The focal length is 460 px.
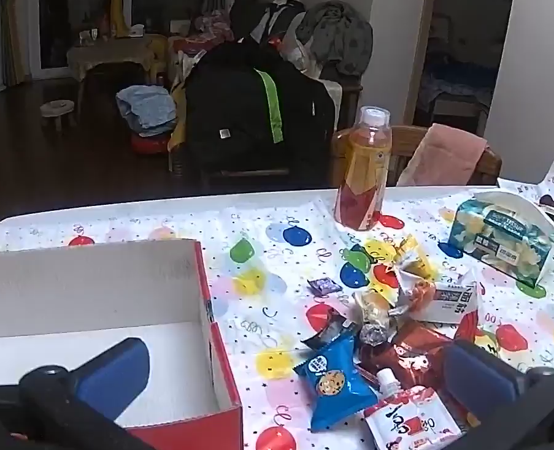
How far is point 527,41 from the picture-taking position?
1158 millimetres

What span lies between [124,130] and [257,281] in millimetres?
2768

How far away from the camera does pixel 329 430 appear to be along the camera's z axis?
391 mm

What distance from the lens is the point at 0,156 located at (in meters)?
2.629

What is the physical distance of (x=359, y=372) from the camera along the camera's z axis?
1.468 feet

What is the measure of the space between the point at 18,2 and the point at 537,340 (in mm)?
5198

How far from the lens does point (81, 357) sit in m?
0.441

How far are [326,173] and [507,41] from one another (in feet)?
3.781

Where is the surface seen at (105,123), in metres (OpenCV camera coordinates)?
(-1.274, -0.751, 3.167)

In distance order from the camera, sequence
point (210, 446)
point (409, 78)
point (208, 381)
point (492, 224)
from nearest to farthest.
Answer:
1. point (210, 446)
2. point (208, 381)
3. point (492, 224)
4. point (409, 78)

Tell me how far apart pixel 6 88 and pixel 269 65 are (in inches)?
139.00

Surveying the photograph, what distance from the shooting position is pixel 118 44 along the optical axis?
360.4 cm

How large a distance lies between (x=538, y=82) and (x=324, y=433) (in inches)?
47.74

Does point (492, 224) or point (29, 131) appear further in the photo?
point (29, 131)

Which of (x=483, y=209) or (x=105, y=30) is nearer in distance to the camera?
(x=483, y=209)

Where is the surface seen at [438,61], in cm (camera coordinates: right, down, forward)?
(146.5, -150.9, 382.1)

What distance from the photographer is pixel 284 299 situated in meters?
0.551

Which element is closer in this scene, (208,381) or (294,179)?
(208,381)

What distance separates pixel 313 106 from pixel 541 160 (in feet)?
3.736

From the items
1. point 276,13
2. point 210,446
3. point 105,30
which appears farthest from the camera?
point 105,30

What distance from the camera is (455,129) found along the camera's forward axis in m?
1.077

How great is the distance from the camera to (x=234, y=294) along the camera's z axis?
55.1 cm

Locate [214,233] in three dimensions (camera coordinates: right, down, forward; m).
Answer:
(-0.092, 0.012, 0.669)
